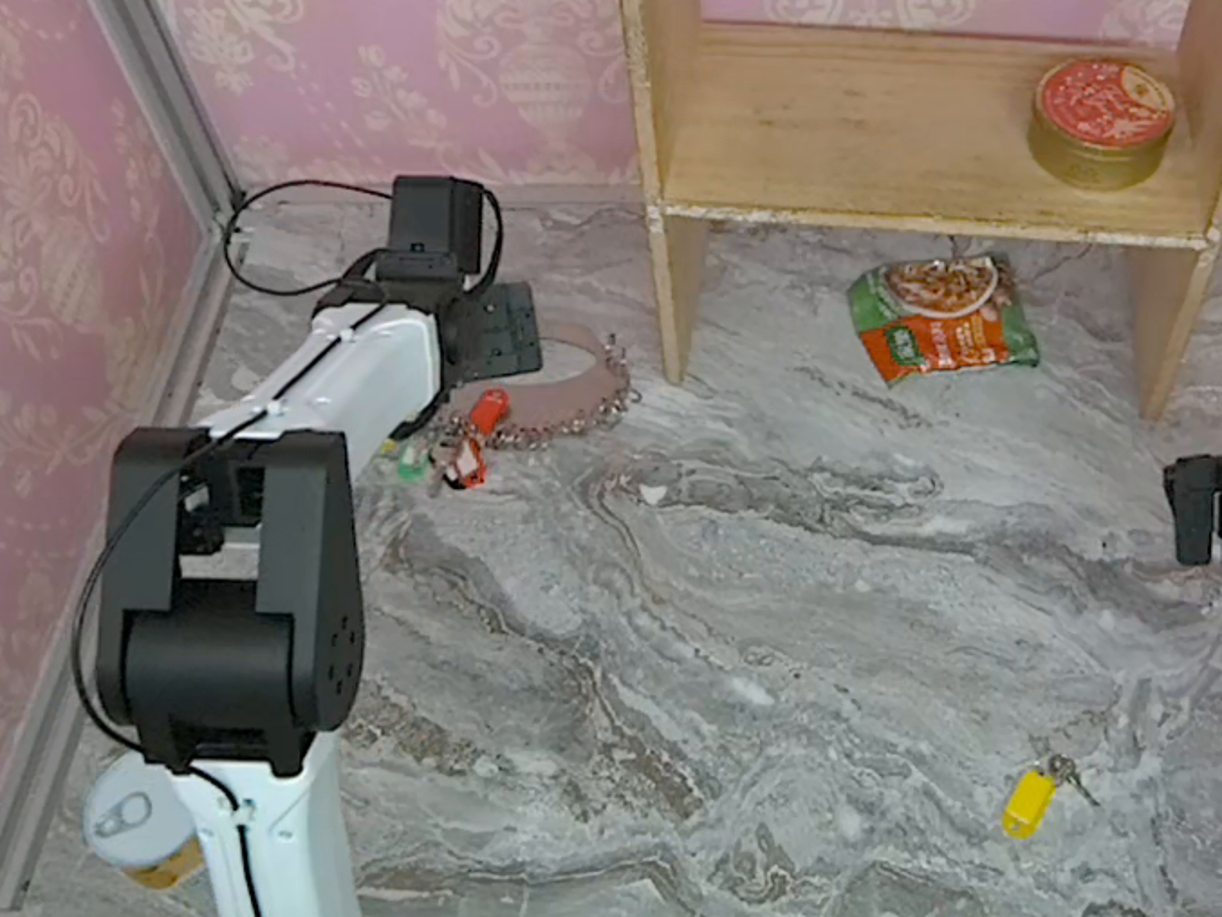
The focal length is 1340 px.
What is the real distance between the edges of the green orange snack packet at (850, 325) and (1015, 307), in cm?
13.9
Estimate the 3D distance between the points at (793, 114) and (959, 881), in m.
0.539
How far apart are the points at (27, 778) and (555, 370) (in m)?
0.471
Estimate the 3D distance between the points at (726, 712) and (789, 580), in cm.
11.1
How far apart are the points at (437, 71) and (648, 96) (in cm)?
38.7
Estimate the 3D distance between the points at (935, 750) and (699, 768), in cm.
15.8
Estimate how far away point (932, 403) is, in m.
1.086
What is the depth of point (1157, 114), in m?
0.937
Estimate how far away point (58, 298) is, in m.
1.028
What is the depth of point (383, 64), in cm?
116.8
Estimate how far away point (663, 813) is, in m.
0.875
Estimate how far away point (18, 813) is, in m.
0.923
